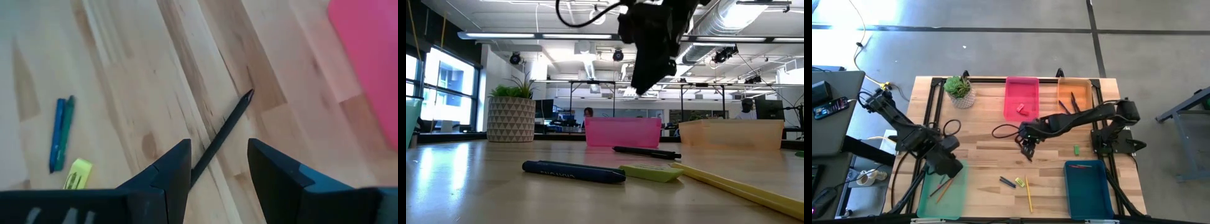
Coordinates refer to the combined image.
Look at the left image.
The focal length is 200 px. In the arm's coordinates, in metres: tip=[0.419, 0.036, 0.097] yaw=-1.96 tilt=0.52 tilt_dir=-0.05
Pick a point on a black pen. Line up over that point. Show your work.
Black pen: pixel (225, 132)
Going straight down, the gripper lands at: (231, 143)
Error right in the picture ≈ -0.006 m
Error up in the picture ≈ 0.012 m
Picture right, in the arm's axes = (cos(yaw), sin(yaw)) = (cos(-1.96), sin(-1.96)) = (-0.379, -0.925)
Picture up, in the arm's axes = (-sin(yaw), cos(yaw)) = (0.925, -0.379)
Move = error right × picture right + error up × picture up = -0.006 × (-0.379, -0.925) + 0.012 × (0.925, -0.379) = (0.013, 0.001) m
Target = tip + move = (0.419, 0.036) + (0.013, 0.001) = (0.432, 0.037) m
Length of the move = √(0.013² + 0.001²) = 0.013 m
Lined up before moving (within 0.02 m)? 0.013 < 0.02, so yes
